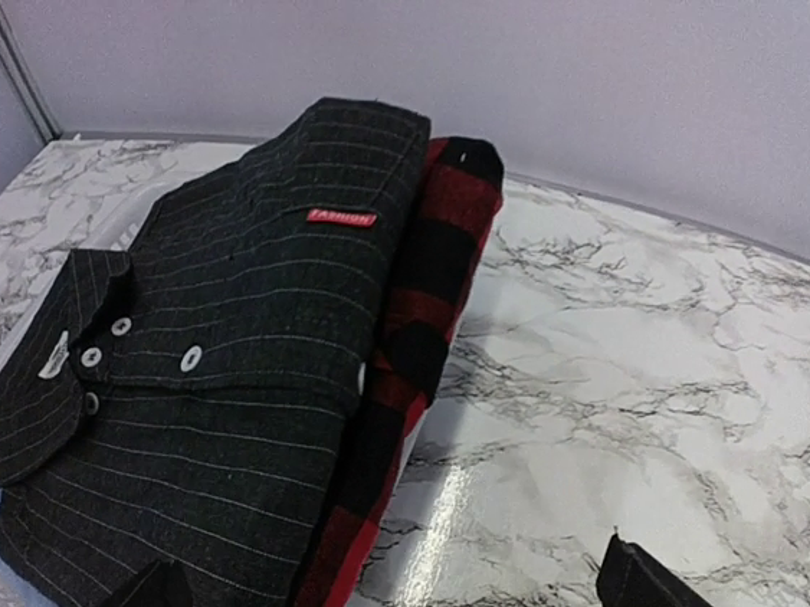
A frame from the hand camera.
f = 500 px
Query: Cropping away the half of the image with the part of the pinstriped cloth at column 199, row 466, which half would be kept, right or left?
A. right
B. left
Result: A
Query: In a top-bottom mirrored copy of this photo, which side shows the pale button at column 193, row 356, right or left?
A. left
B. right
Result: A
